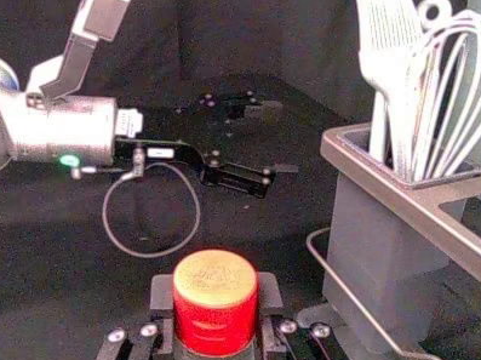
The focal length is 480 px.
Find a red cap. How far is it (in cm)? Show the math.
Pixel: (215, 281)
Opposite edges: (215, 250), (215, 355)
Size in the image = 355 - 250 = 105 px
Physical size ≈ 3.0 cm
Depth = focal length * physical size / size in the image = 480 * 3.0 / 105 = 13.7 cm
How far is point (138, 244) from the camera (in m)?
0.439
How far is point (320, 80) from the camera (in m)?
0.899
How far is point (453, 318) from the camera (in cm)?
36.6
